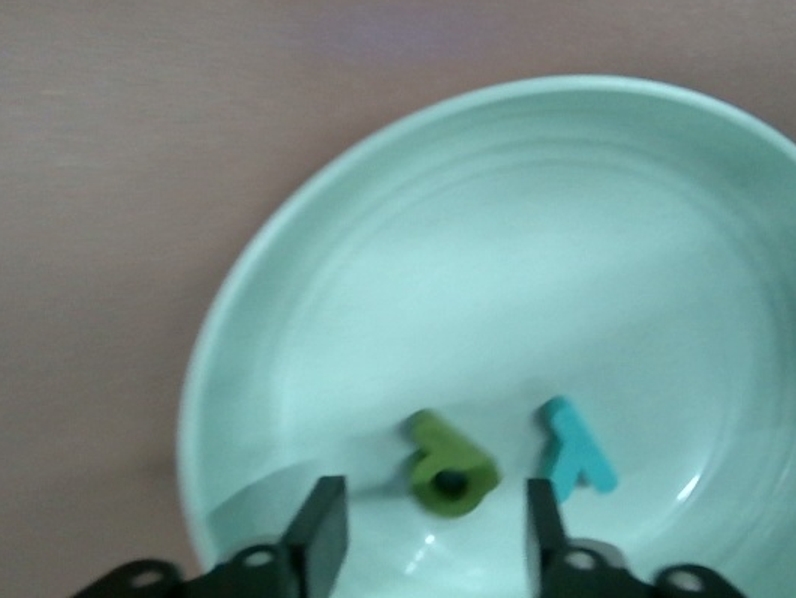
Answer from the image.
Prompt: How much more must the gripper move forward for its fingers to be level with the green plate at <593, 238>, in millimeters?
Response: Looks like 8 mm.

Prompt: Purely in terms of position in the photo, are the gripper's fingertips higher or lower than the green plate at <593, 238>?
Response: The gripper's fingertips are lower in the photo.

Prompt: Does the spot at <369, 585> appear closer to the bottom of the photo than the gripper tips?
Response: Yes.

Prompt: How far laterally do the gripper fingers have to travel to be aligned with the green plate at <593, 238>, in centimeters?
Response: 4.4 cm to the right, approximately.

